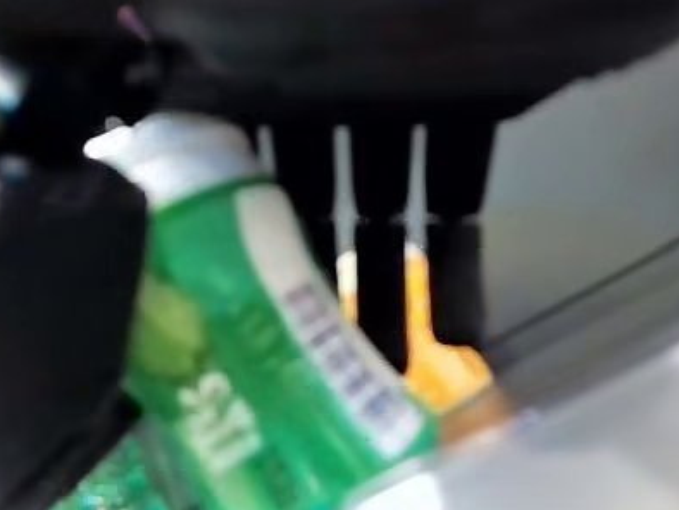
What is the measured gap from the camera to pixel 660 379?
7.0 cm

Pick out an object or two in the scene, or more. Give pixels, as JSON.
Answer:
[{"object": "green bottle", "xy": [266, 364]}]

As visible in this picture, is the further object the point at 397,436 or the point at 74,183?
the point at 397,436

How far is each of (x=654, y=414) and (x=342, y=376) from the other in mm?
43

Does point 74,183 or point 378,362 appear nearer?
point 74,183

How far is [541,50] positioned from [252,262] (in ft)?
0.15

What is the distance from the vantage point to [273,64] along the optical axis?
63 mm

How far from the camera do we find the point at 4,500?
64mm

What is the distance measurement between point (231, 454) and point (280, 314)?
0.02m

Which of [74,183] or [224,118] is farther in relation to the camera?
[224,118]

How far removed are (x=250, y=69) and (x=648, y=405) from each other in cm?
6.8

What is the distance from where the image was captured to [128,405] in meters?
0.07

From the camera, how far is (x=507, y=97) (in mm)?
70

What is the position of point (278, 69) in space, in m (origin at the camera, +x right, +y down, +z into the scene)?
(-0.008, -0.023, 0.064)

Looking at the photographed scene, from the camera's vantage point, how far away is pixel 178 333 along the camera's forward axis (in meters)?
0.07

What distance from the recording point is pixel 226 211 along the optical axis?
2.85 inches

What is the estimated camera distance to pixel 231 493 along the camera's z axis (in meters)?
0.07

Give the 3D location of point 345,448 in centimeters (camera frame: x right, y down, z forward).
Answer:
(0.1, 2.7, 7.2)
